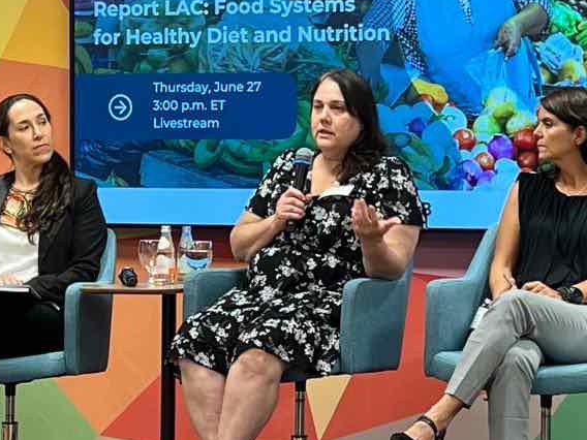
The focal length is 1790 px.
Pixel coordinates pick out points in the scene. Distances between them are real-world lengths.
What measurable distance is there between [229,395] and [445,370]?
0.61 meters

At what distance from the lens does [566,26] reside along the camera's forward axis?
5.97 meters

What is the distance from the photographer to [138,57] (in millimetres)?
6549

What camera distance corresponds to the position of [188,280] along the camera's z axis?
17.9ft

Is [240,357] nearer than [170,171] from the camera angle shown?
Yes

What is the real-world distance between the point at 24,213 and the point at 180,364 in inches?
31.7

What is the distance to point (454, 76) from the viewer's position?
241 inches

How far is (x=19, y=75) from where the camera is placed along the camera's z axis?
681 cm

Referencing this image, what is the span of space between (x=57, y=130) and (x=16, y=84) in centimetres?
24

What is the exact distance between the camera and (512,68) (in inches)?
238

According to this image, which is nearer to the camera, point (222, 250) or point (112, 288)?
point (112, 288)

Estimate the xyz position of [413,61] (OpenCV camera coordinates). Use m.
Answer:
(0.42, -0.55, 6.18)

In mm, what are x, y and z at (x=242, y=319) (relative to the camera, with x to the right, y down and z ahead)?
(-147, 287, 5175)

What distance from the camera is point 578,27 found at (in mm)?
5953

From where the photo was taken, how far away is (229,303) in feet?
17.5

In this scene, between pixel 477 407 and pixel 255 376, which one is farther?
pixel 477 407

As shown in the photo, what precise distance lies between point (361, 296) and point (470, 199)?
3.66ft

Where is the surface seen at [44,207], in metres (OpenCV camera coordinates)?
(-0.78, -0.04, 5.66)

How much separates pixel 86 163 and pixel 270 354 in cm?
181

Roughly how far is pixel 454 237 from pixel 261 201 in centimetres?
97

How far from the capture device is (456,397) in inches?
190
